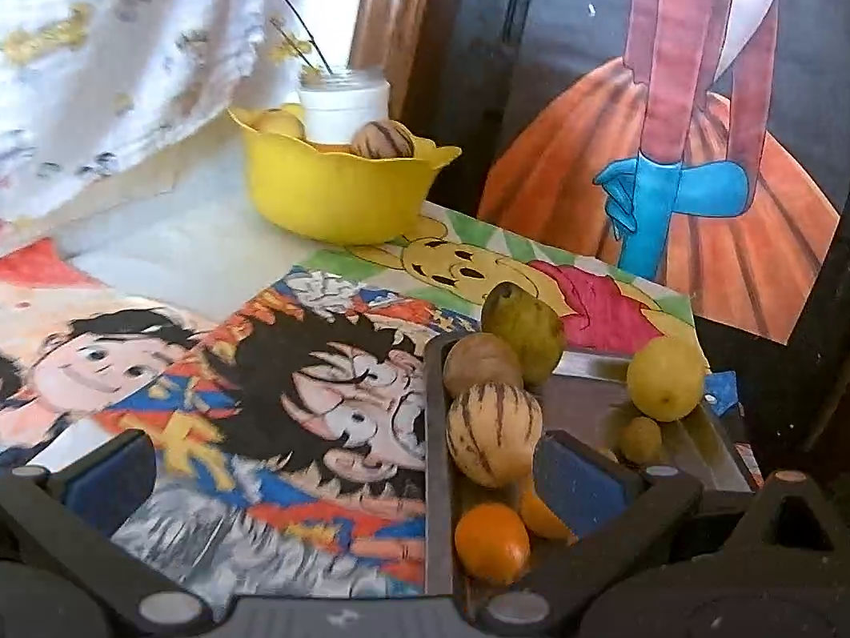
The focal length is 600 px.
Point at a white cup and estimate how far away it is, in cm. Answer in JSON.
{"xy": [337, 102], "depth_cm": 48.9}
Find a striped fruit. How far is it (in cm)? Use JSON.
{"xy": [497, 420], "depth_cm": 26.7}
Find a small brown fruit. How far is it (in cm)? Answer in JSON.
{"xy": [479, 359], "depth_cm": 32.5}
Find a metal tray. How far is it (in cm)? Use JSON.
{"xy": [586, 395], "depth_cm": 37.4}
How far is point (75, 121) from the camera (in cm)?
34.7
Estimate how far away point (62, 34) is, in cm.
28.5
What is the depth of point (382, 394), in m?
0.344
